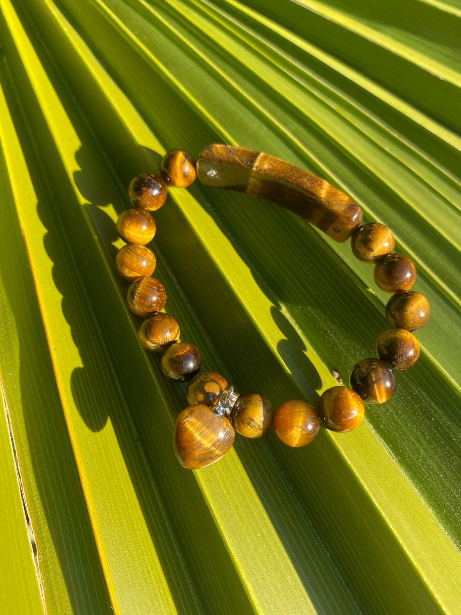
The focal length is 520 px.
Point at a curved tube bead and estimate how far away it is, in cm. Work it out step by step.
Location: (281, 187)
Edge pixels: (201, 152), (361, 220)
Span in the image = sqrt((361 - 201)^2 + (220 - 152)^2) = 174 px
Physical span ≈ 3.7 cm
Distance = focal length * physical span / span in the image = 520 * 3.7 / 174 = 11.1 cm
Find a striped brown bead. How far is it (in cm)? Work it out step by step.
Location: (201, 436)
Edge pixels: (190, 469), (210, 408)
Span in the image = sqrt((210 - 190)^2 + (469 - 408)^2) = 64 px
Physical span ≈ 1.2 cm
Distance = focal length * physical span / span in the image = 520 * 1.2 / 64 = 9.8 cm
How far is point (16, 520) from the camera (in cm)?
9.1
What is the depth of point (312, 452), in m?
0.100
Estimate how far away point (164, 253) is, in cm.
11.9
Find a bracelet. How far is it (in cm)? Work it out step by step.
Location: (184, 358)
Edge pixels: (179, 149), (332, 430)
Span in the image = sqrt((332 - 179)^2 + (430 - 149)^2) = 320 px
Physical span ≈ 6.4 cm
Distance = focal length * physical span / span in the image = 520 * 6.4 / 320 = 10.4 cm
